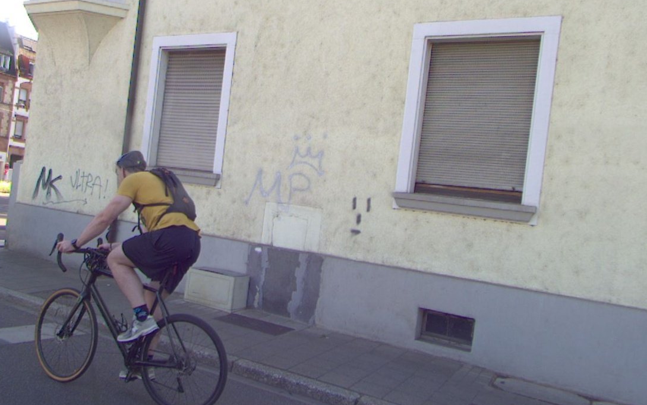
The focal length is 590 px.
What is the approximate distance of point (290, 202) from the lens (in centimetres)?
757

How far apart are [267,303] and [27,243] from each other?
4794 millimetres

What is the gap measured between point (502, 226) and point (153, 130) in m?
5.11

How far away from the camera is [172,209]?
4.09m

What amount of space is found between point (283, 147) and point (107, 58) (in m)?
3.56

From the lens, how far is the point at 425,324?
22.6 ft

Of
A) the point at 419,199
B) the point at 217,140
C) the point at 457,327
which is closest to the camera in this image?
the point at 419,199

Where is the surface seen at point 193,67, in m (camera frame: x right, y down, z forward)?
(-1.93, -1.92, 8.54)

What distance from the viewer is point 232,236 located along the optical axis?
791cm

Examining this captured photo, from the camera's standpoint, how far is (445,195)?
6.97 metres

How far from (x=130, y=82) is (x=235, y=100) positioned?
6.56 ft

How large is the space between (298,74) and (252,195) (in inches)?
65.2

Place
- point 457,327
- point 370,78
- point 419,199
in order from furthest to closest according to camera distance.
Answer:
point 457,327, point 370,78, point 419,199

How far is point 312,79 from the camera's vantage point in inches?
295

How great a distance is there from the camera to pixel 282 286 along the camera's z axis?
24.4 ft

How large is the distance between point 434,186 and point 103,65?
5.58 m

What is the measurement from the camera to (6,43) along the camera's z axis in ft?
210

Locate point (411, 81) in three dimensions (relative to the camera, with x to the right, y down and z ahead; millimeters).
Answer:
(995, -1353, 6970)

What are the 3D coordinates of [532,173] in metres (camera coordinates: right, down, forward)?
(2.14, -0.29, 6.41)

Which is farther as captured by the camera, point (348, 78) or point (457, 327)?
point (457, 327)

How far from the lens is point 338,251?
7264mm

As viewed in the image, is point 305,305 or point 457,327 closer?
point 305,305

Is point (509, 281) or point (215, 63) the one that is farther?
point (215, 63)
